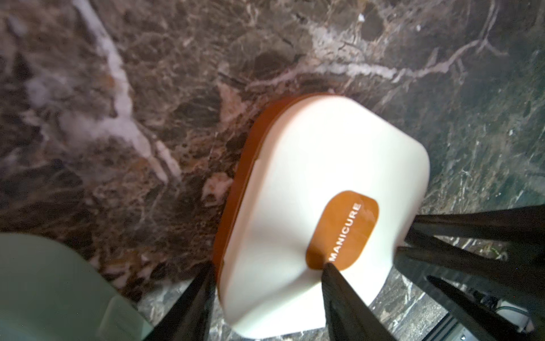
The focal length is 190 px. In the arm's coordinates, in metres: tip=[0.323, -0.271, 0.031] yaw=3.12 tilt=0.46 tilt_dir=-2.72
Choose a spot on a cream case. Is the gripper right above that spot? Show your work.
Cream case: at (309, 165)
Spot straight below the gripper: (267, 273)
Offset right in the picture: about 0.012 m
Offset up in the picture: about 0.055 m
Picture right, in the arm's axes = (cos(yaw), sin(yaw)) = (cos(3.12), sin(3.12)) = (-1.000, 0.022)
Picture up, in the arm's axes = (-sin(yaw), cos(yaw)) = (-0.022, -1.000)
Move = offset right * picture right + offset up * picture up = 0.012 * (-1.000, 0.022) + 0.055 * (-0.022, -1.000) = (-0.013, -0.055) m
New position = tip + move = (0.323, -0.271) + (-0.013, -0.055) = (0.310, -0.326) m
Length of the move = sqrt((-0.013)^2 + (-0.055)^2) = 0.057 m
Lined up (within 0.02 m)? 0.057 >= 0.02, so no
